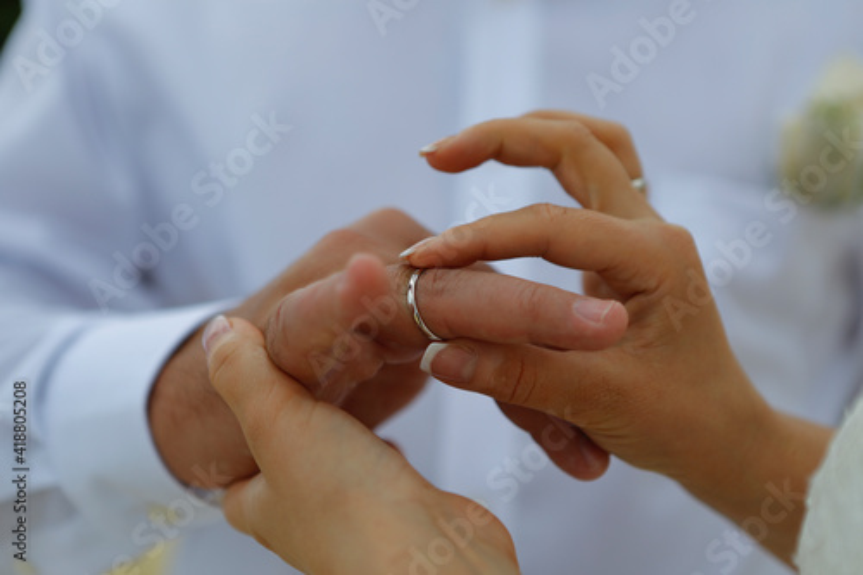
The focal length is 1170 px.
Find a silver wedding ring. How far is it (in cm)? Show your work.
Pixel: (416, 306)
Edge pixels: (411, 275), (432, 341)
Span in pixels = sqrt((432 - 411)^2 + (341 - 275)^2) = 69 px
Actual span ≈ 2.1 cm
Depth = focal length * actual span / span in pixels = 1170 * 2.1 / 69 = 35.6 cm
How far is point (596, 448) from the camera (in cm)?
39.4
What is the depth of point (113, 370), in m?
0.457
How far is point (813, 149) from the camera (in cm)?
52.6
